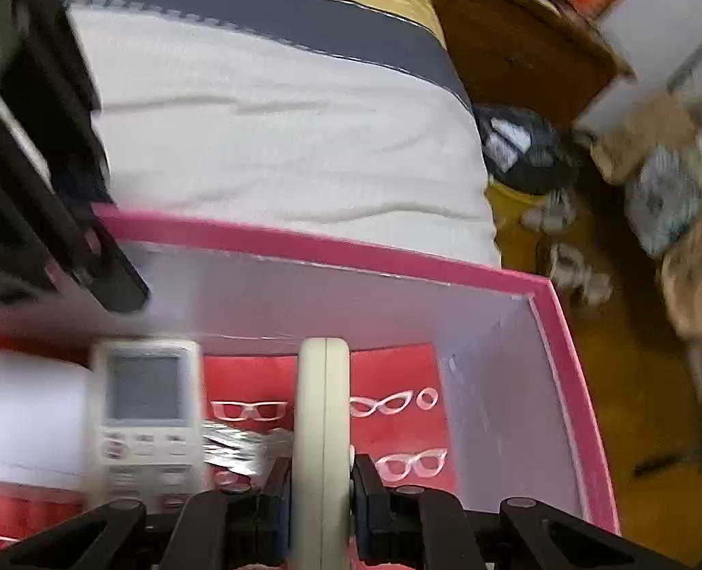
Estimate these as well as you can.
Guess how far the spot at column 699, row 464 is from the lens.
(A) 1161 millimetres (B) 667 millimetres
A
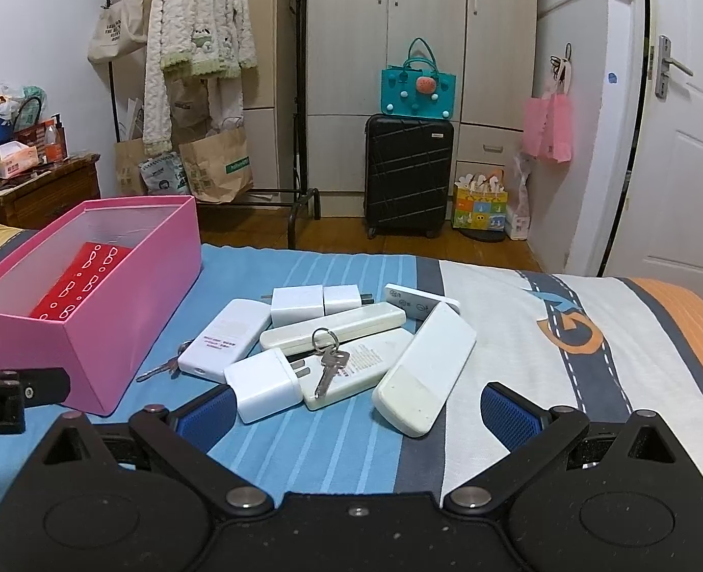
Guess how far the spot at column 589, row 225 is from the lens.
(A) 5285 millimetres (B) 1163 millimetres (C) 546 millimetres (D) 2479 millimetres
B
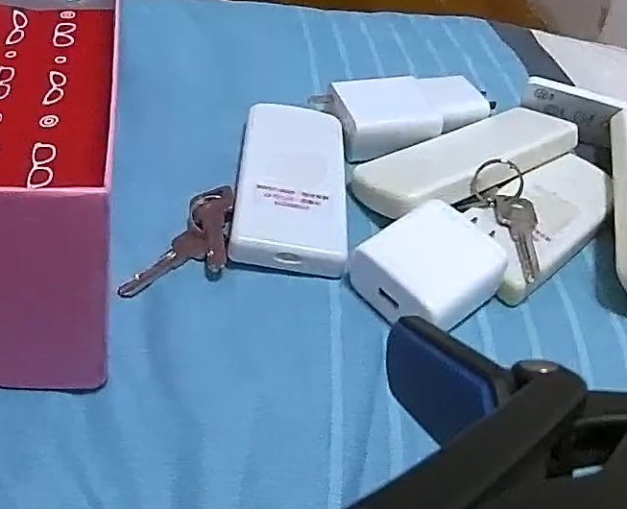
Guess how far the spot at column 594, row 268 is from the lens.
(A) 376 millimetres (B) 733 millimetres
A
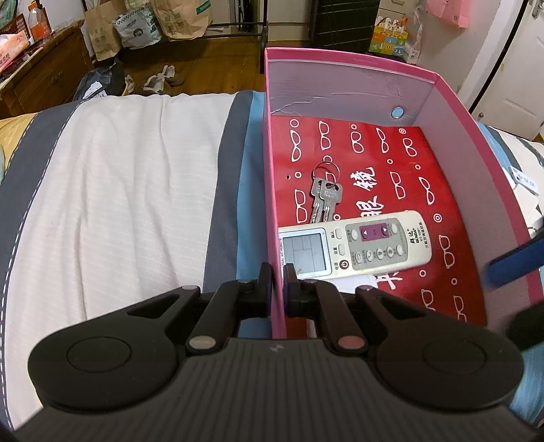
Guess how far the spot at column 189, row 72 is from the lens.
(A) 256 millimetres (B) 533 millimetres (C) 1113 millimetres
C
